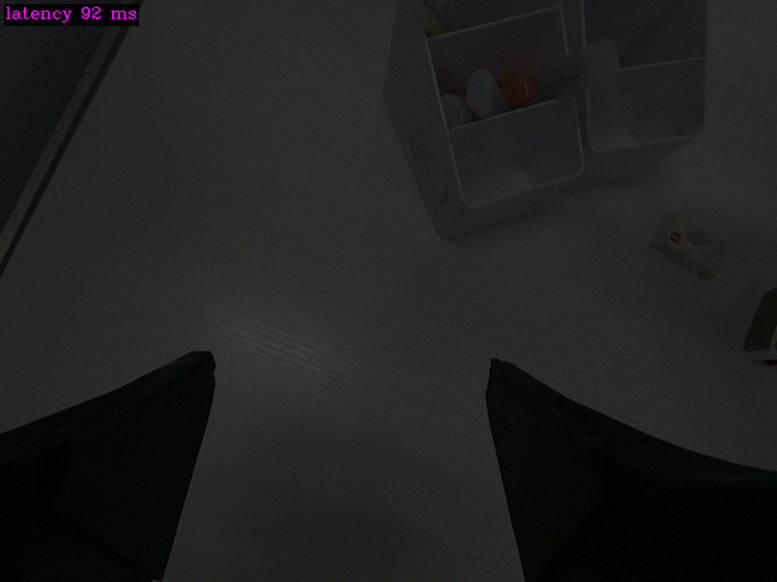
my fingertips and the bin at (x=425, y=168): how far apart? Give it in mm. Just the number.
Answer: 258
